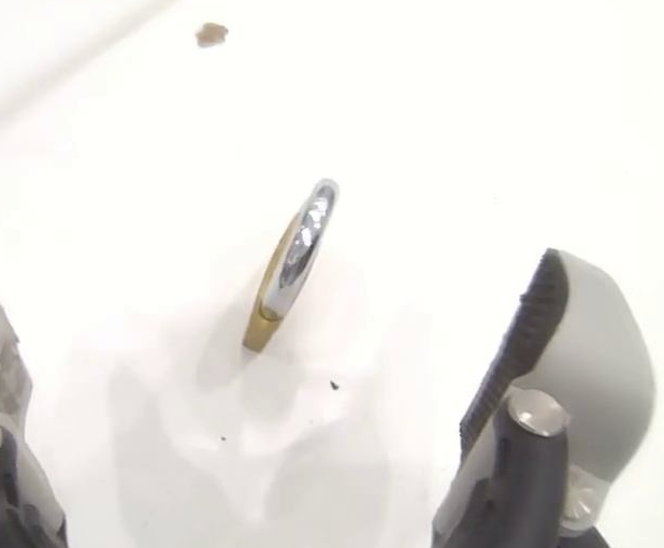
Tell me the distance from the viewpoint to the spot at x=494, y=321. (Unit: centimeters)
Around 19.7 cm
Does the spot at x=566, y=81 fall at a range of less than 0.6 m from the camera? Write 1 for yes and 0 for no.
1
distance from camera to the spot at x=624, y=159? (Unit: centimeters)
Around 23.4 cm
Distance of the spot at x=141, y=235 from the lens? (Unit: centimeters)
Around 17.5 cm
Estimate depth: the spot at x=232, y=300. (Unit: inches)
Around 6.9 in
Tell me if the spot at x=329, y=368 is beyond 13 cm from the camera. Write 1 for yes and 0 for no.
1
